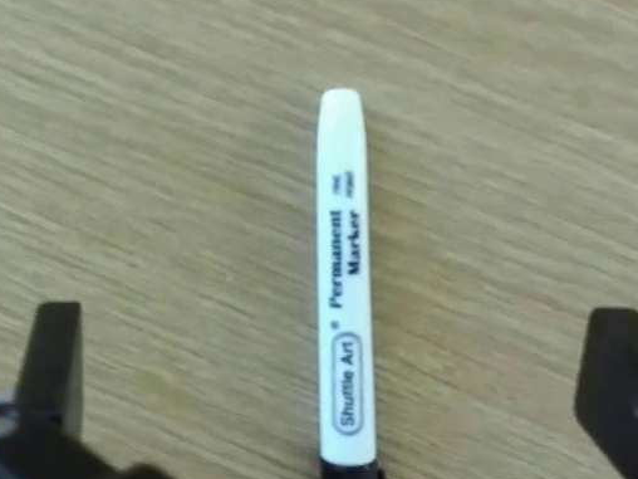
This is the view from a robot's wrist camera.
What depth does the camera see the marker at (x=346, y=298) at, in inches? roughly 8.2 inches
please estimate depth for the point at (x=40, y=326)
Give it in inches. roughly 5.4 inches
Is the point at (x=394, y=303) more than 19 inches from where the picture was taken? no
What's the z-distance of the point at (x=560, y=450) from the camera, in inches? roughly 9.1 inches
